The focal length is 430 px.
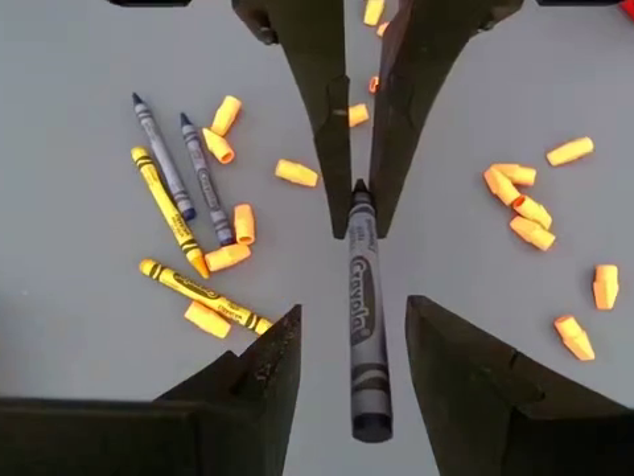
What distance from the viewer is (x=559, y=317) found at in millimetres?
247

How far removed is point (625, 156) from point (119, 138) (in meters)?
0.324

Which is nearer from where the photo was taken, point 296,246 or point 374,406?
point 374,406

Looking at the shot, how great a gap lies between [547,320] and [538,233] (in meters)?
0.050

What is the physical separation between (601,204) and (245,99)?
0.768 ft

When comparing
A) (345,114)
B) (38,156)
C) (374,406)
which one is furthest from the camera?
(38,156)

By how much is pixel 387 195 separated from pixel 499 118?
184mm

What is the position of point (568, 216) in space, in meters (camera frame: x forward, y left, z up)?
(0.267, -0.155, 0.013)

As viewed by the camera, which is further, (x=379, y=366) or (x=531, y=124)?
(x=531, y=124)

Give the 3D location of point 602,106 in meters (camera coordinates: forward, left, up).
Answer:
(0.291, -0.192, 0.088)

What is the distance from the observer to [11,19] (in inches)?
11.13

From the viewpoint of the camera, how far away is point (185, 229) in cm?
24.3

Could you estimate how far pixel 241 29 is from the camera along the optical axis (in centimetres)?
29.1

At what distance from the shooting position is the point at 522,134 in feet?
0.922

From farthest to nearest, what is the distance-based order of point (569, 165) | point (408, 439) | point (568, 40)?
point (568, 40) → point (569, 165) → point (408, 439)

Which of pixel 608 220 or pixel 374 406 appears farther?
pixel 608 220

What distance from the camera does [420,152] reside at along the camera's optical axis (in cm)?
27.3

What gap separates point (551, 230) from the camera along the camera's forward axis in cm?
26.3

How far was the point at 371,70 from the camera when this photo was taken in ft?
0.947

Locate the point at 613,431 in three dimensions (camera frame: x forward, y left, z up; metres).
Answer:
(0.044, -0.030, -0.020)

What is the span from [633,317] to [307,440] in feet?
0.655

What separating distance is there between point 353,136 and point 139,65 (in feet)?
0.488

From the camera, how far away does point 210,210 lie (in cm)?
25.0
